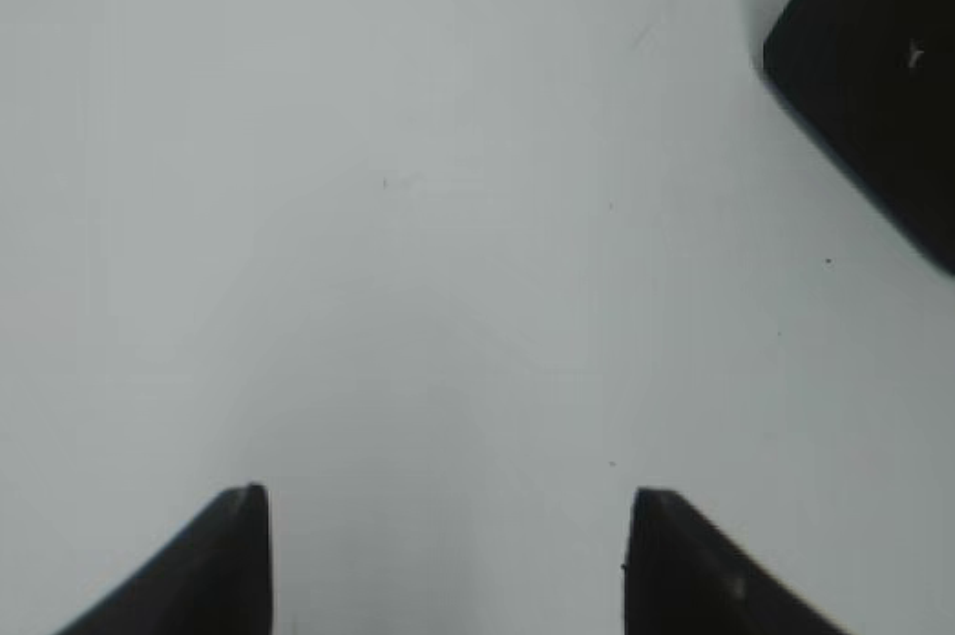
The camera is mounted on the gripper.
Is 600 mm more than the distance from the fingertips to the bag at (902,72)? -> Yes.
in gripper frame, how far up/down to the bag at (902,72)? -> Up 39 mm.
